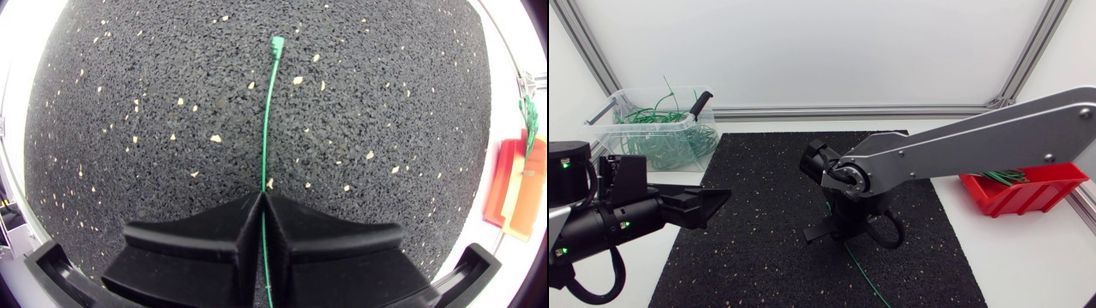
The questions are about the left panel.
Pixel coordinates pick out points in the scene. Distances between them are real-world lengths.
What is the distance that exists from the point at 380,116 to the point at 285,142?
6.7 centimetres

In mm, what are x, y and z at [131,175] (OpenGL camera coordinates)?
(-93, -21, -112)

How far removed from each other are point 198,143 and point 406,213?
0.527 feet

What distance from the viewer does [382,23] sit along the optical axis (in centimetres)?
10.8

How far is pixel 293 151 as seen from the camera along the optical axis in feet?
0.37

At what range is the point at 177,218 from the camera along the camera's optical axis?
0.375 ft

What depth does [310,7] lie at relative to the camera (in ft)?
0.35

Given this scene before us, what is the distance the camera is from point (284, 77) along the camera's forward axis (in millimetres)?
110

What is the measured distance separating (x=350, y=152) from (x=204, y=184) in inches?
3.65

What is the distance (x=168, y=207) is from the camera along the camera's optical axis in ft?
0.37

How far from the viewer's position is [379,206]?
0.12 meters

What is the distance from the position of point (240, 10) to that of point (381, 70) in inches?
4.10

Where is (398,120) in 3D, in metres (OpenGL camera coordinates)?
(0.093, 0.017, -0.112)

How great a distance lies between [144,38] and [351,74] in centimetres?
14.7

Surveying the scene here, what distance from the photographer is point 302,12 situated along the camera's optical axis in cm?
10.7

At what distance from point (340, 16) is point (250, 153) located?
0.11 meters

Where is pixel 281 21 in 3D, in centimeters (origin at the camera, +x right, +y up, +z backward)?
(1.0, 8.0, -10.8)

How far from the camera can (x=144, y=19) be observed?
10.5cm
